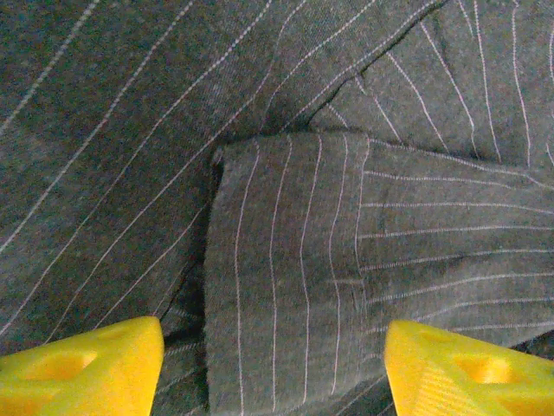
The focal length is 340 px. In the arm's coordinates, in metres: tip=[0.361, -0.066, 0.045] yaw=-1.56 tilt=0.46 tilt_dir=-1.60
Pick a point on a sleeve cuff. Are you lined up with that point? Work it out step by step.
Sleeve cuff: pixel (286, 260)
Where the gripper would land: (252, 300)
Gap right in the picture: about 0.015 m
Gap up in the picture: about 0.007 m
Picture right, in the arm's axes = (cos(yaw), sin(yaw)) = (cos(-1.56), sin(-1.56)) = (0.011, -1.000)
Picture up, in the arm's axes = (-sin(yaw), cos(yaw)) = (1.000, 0.011)
Move = gap right * picture right + gap up * picture up = 0.015 * (0.011, -1.000) + 0.007 * (1.000, 0.011) = (0.007, -0.015) m
Target = tip + move = (0.361, -0.066) + (0.007, -0.015) = (0.368, -0.081) m
Distance to move = sqrt(0.007^2 + (-0.015)^2) = 0.017 m
Lined up (within 0.02 m)? 0.017 < 0.02, so yes
